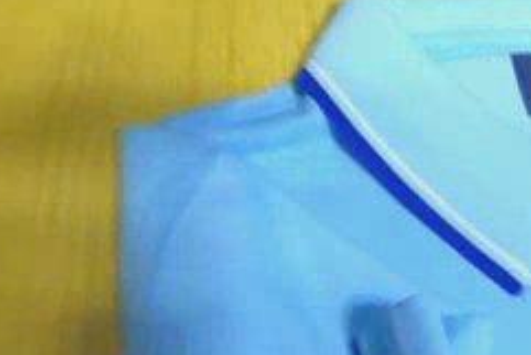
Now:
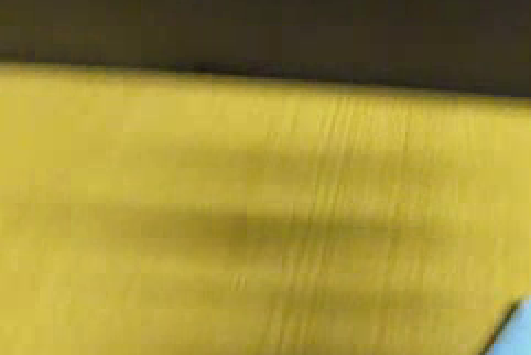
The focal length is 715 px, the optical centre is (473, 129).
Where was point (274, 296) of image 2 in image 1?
[82, 43]
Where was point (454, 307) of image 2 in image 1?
[279, 25]
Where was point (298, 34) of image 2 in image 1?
out of view
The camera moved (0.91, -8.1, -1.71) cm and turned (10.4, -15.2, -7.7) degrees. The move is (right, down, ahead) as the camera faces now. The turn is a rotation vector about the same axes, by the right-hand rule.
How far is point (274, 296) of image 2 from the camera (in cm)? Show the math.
Match in image 1: (82, 43)
Lens distortion: too large to triangulate
Depth ≈ 27.2 cm
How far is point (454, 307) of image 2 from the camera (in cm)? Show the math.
Match in image 1: (279, 25)
Lens distortion: too large to triangulate
Depth ≈ 27.7 cm
